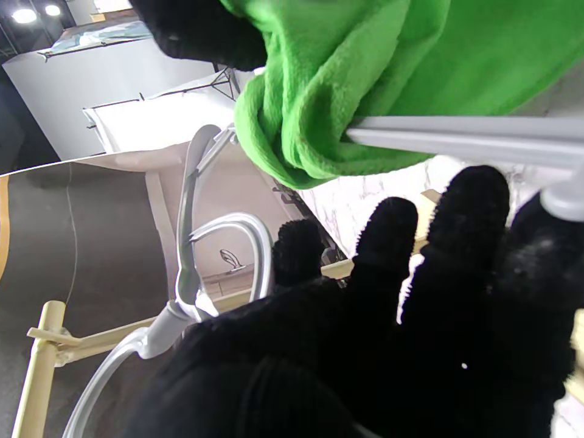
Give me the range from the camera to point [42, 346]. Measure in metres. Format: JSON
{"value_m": 0.252}
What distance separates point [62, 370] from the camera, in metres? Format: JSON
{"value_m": 0.500}
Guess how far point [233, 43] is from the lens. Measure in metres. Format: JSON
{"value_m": 0.160}
